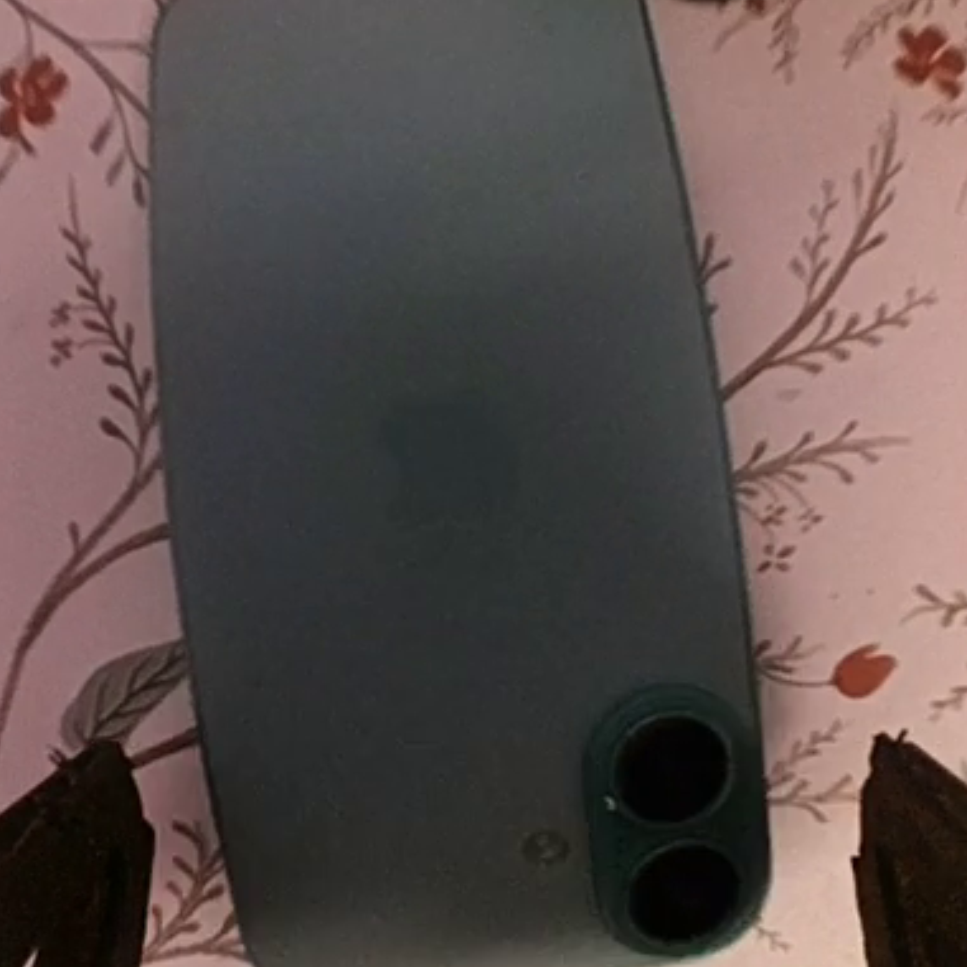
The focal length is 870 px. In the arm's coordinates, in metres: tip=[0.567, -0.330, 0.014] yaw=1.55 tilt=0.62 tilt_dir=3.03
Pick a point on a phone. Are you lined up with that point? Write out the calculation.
Phone: pixel (460, 572)
Going straight down, the gripper lands at: (498, 781)
Error right in the image ~ -0.005 m
Error up in the image ~ 0.028 m
Image right, in the arm's axes = (cos(yaw), sin(yaw)) = (cos(1.55), sin(1.55)) = (0.021, 1.000)
Image up, in the arm's axes = (-sin(yaw), cos(yaw)) = (-1.000, 0.021)
Move = error right * image right + error up * image up = -0.005 * (0.021, 1.000) + 0.028 * (-1.000, 0.021) = (-0.028, -0.004) m
Goal = tip + move = (0.567, -0.330) + (-0.028, -0.004) = (0.539, -0.334) m
Length of the move = sqrt((-0.028)**2 + (-0.004)**2) = 0.028 m
Lined up (within 0.02 m)? 0.028 >= 0.02, so no
